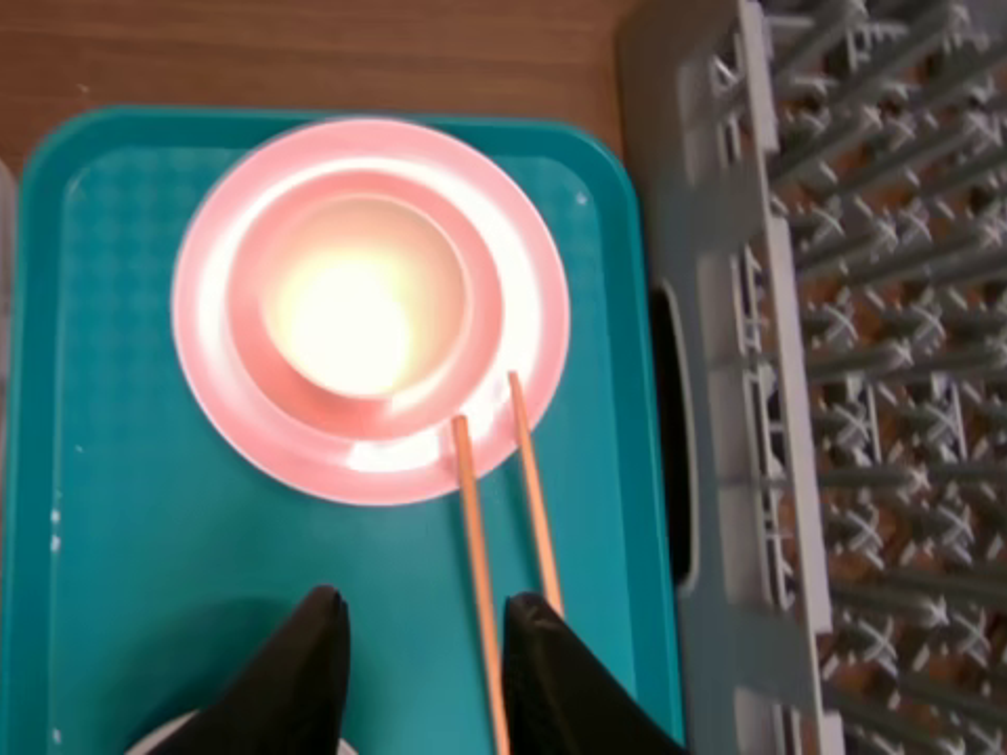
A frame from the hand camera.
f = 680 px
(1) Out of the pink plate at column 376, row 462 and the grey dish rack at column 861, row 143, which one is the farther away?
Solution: It's the grey dish rack.
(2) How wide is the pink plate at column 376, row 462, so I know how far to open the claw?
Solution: I'd say 0.187 metres.
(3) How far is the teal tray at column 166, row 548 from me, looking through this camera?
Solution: It's roughly 0.312 metres from the lens.
